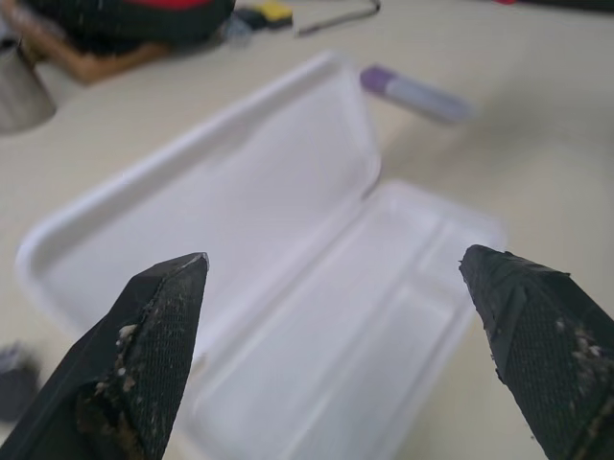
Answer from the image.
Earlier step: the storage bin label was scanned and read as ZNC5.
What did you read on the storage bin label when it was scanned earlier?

The storage bin label read ZNC5.

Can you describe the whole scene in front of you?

An open white case with a hinged lid sits on a pale cream surface between two dark, worn gripper fingers. A whitish marker with a purple end lies behind it, and a metallic container and some dark items are near the top left. The whole view is rather blurry, apart from the gripper fingers.

Tell me how far into the scene point [373, 344] sits, measured from the camera. Reply in plain English.

Estimated at 20 cm.

Range to point [441, 180]? Reply in plain English.

I'd estimate 27 cm.

is point [316, 232] nearer to camera compared to the lavender marker near [415, 93]
(yes/no)

yes

Point [188, 326] is less than 4.7 cm from camera, true? (yes/no)

no

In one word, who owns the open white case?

Unknown

